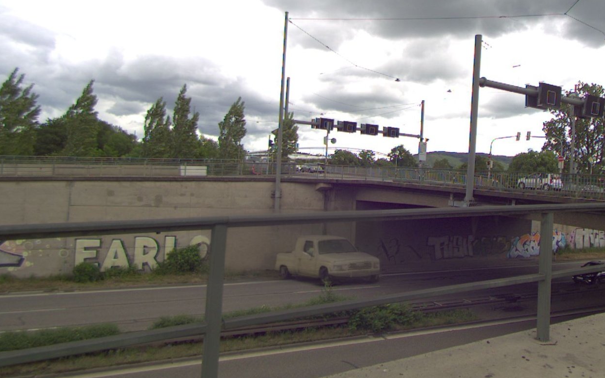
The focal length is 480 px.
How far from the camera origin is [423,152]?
2467 inches

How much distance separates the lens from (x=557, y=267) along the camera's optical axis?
39306 millimetres

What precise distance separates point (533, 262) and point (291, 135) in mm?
25588

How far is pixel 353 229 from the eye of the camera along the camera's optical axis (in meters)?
38.4

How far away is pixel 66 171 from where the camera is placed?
30.7m

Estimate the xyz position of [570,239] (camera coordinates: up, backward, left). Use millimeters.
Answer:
(-5634, -51831, -30486)

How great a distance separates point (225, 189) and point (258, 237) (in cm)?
412

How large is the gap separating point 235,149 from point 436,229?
773 inches

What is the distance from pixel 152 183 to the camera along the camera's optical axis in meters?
32.6

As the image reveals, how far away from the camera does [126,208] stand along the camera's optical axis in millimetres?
32088

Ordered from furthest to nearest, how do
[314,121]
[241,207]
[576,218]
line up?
[314,121], [241,207], [576,218]

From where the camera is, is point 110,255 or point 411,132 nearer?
point 110,255

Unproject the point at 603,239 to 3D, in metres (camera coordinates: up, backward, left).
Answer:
(-6.02, -54.87, -36.51)

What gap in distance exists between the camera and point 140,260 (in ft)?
107

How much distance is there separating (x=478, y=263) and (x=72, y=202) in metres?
31.0

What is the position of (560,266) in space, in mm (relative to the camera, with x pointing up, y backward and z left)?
(-6572, -40106, -22603)

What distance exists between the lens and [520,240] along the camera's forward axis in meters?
47.1

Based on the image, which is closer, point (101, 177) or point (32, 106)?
point (101, 177)

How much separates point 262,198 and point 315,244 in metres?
5.55

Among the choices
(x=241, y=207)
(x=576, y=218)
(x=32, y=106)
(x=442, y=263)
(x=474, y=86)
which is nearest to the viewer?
(x=576, y=218)

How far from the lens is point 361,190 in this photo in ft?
122

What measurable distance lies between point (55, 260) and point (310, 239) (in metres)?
16.5

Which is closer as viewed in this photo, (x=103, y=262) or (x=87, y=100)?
(x=103, y=262)
